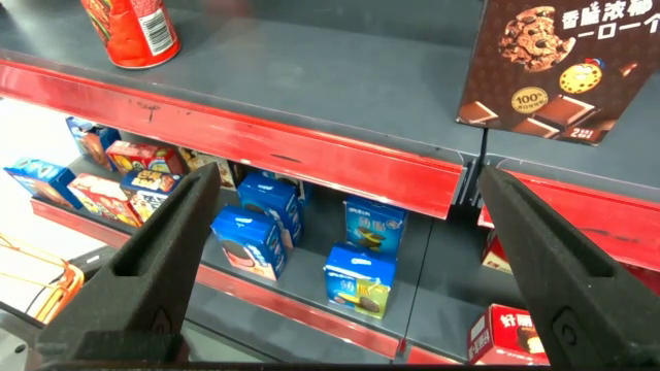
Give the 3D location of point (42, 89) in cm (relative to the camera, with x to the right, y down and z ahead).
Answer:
(-27.6, -9.2, 33.4)

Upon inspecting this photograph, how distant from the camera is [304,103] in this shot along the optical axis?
272mm

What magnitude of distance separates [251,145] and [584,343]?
0.242 meters

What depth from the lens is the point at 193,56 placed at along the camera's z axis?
0.332m

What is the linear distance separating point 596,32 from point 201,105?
0.855 feet

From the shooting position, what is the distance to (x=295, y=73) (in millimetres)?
302

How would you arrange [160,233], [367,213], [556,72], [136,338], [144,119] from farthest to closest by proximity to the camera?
1. [367,213]
2. [144,119]
3. [556,72]
4. [160,233]
5. [136,338]

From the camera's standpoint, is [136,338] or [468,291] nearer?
[136,338]

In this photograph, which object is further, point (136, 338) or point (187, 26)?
point (187, 26)

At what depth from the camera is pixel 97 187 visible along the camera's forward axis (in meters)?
0.605

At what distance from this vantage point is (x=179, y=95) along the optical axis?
292 mm

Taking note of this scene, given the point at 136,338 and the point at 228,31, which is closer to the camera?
the point at 136,338

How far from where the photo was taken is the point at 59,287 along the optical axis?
1021 millimetres

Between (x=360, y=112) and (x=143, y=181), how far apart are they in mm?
418

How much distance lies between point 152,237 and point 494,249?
0.583 meters

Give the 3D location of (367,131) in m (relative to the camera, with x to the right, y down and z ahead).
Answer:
(0.030, -0.037, 0.244)

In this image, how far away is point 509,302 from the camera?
0.549 meters

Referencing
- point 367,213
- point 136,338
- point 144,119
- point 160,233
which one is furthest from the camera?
point 367,213

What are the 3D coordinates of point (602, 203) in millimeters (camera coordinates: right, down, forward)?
(163, 12, 199)

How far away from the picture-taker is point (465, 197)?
23.6cm

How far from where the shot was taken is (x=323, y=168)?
0.854ft

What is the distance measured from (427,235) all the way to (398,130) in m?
0.434

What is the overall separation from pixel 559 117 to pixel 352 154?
13.2 cm
